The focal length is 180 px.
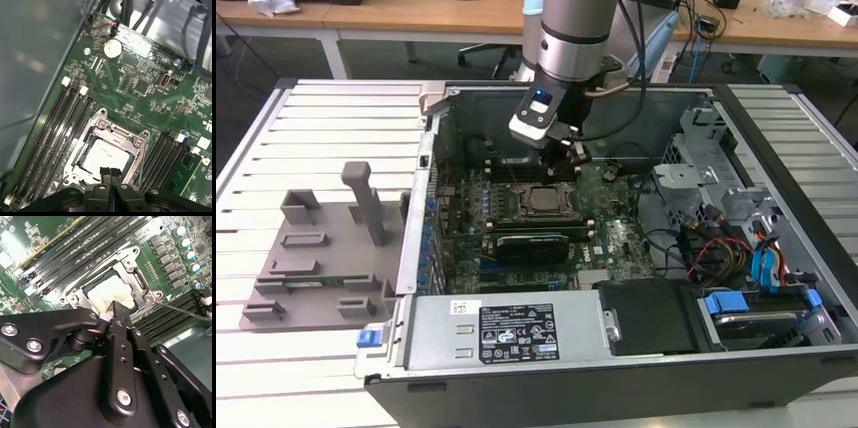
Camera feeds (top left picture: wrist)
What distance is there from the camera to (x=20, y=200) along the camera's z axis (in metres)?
0.20

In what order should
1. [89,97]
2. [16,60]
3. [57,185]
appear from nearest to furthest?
[16,60] < [89,97] < [57,185]

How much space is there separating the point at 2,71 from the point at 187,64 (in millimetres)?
178

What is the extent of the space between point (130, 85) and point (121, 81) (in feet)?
0.04

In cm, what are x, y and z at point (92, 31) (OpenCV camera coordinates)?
(-1.5, -8.4, 19.7)

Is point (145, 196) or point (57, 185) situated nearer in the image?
point (145, 196)

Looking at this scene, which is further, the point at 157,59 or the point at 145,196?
the point at 157,59

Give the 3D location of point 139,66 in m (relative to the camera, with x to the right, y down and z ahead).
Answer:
(0.038, -0.045, 0.202)

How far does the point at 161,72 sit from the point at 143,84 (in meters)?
0.03

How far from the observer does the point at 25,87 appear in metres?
0.13

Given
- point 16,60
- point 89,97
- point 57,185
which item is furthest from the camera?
point 57,185

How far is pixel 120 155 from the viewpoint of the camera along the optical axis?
200mm

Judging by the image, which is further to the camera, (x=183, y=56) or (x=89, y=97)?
(x=183, y=56)

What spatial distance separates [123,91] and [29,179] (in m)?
0.15

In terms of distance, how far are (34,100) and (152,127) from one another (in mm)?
135

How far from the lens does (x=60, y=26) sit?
14.2 cm

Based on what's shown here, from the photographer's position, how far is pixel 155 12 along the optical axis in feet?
0.69

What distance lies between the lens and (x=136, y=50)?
0.20m

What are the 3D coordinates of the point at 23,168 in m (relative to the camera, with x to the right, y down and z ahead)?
(-0.099, 0.076, 0.205)

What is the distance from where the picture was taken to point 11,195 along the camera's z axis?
19.3cm

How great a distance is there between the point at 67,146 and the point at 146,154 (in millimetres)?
94

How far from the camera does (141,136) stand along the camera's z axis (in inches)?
8.13

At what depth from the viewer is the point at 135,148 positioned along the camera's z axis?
0.20m
